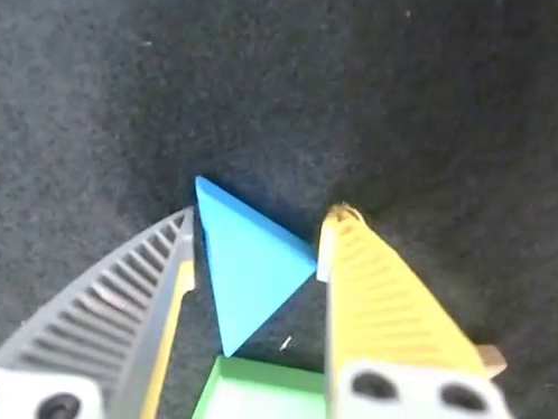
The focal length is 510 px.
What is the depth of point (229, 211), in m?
0.11
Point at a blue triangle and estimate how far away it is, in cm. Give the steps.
Position in the image: (260, 262)
Edge pixels: (210, 267), (312, 250)
Apparent span = sqrt((312 - 210)**2 + (267 - 250)**2) = 103 px
Actual span ~ 2.3 cm
Distance = focal length * actual span / apparent span = 510 * 2.3 / 103 = 11.4 cm
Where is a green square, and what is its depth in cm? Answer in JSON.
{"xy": [242, 390], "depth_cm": 12.3}
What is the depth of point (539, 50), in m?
0.10
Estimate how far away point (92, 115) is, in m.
0.10
